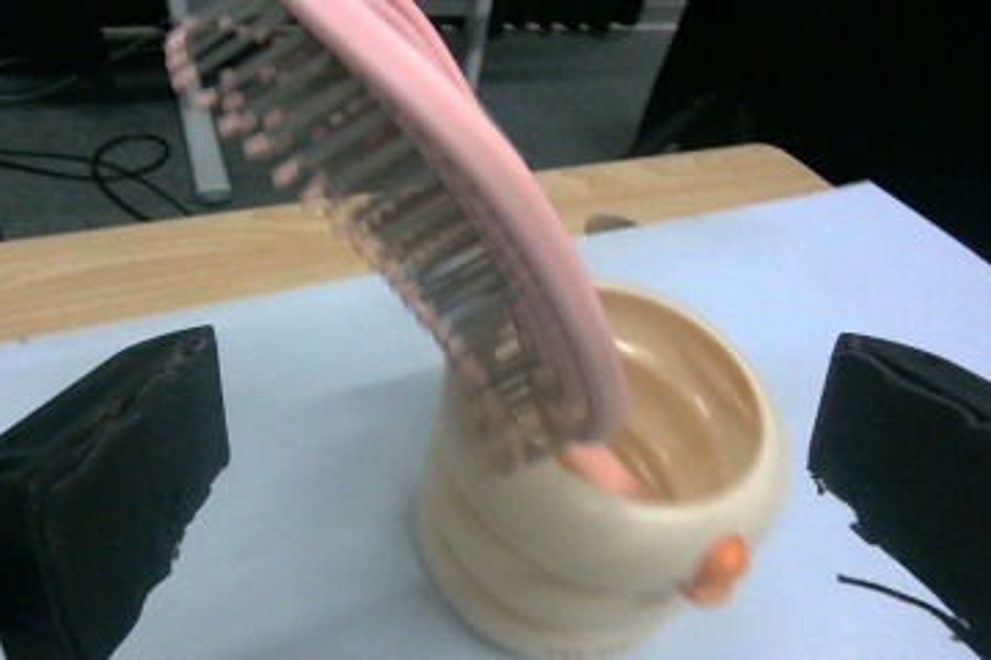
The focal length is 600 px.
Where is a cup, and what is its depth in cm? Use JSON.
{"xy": [609, 540], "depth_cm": 14.4}
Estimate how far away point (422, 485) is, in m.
0.220
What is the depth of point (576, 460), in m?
0.148
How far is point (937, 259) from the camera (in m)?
0.424
